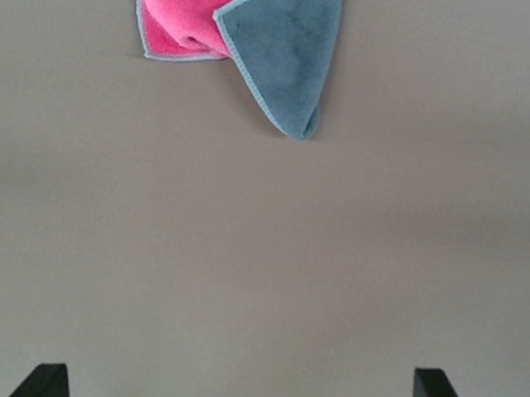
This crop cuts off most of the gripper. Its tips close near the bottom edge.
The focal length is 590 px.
[INFO] the towel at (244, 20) forward offset from fingertips along the tool axis: 0.36m
[INFO] the towel up/down offset (gripper frame): up: 0.14m
[INFO] the towel lateral position vs fingertips: left: 0.02m
